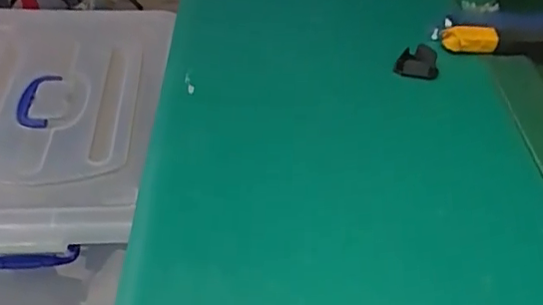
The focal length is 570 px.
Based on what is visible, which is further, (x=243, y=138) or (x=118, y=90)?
(x=118, y=90)

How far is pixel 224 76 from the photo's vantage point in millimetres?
900

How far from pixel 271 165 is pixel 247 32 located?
312 millimetres

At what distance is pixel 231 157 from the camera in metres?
1.04

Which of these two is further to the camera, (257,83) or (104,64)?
(104,64)

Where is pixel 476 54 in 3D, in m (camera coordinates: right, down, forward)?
(0.203, -0.097, 0.563)

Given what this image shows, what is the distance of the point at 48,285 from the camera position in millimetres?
1076

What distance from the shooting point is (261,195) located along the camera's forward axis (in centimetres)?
106.6

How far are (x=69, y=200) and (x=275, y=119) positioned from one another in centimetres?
34.4

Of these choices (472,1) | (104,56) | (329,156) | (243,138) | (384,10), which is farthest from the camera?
(104,56)

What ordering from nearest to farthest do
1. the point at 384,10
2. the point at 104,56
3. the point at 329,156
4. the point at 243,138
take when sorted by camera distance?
1. the point at 384,10
2. the point at 329,156
3. the point at 243,138
4. the point at 104,56

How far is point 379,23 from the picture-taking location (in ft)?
2.56

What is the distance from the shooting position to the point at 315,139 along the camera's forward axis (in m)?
0.92

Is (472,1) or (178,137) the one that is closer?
(472,1)

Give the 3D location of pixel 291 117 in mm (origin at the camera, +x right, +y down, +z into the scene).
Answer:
(33, -56, 906)

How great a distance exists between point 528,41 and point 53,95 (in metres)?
0.83

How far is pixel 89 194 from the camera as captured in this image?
86.2 centimetres

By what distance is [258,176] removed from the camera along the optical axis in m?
1.10

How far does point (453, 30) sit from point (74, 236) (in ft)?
1.93

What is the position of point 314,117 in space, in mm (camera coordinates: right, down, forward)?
(72, -59, 941)

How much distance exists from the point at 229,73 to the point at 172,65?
107mm

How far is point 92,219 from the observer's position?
83.3 cm

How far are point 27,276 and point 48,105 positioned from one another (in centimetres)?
32.8
